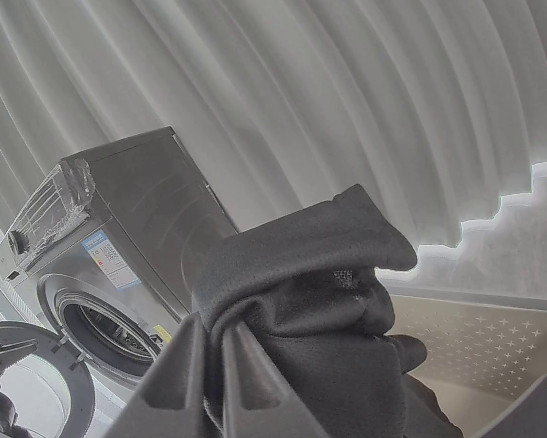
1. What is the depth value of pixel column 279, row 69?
0.635 m
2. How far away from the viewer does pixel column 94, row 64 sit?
0.567 m
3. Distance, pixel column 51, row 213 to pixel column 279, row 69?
0.674 m
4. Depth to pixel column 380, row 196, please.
0.743 m
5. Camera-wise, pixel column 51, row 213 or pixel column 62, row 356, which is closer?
Pixel column 51, row 213
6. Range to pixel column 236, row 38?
0.577 m
